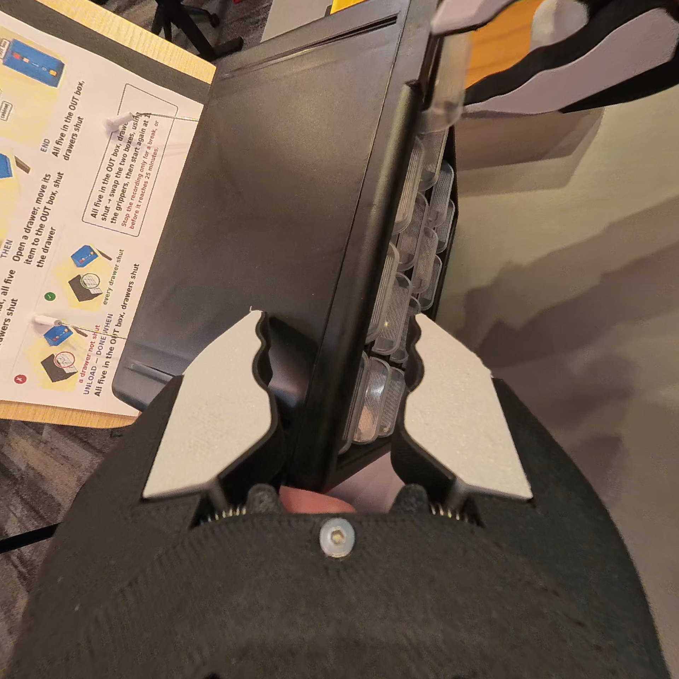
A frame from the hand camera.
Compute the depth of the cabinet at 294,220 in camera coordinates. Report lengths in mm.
about 148 millimeters
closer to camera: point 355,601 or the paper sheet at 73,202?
point 355,601
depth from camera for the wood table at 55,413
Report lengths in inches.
about 8.5 inches
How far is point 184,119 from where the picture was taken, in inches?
about 10.0 inches
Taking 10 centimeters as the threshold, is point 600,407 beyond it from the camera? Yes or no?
yes
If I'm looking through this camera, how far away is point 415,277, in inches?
about 9.2 inches
